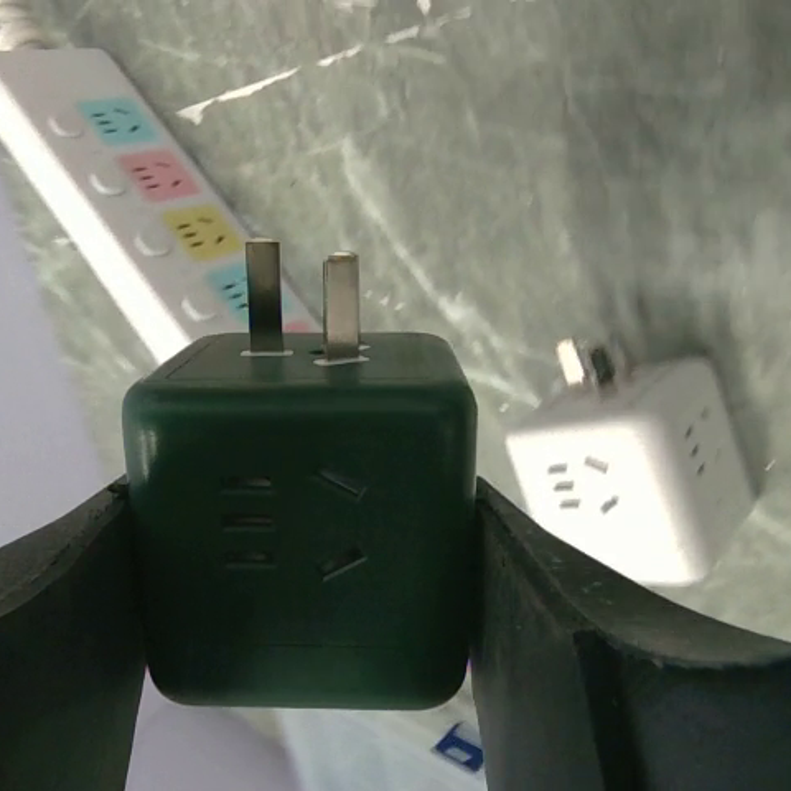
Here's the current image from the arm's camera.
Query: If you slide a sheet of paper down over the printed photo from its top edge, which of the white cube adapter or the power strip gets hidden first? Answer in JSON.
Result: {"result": "the power strip"}
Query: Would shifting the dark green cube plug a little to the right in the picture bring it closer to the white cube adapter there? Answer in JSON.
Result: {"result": "yes"}
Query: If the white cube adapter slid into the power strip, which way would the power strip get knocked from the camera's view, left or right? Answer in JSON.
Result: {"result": "left"}
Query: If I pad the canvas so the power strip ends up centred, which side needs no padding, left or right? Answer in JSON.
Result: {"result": "right"}
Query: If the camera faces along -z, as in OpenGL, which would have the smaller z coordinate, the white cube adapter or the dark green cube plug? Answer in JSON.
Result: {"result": "the white cube adapter"}
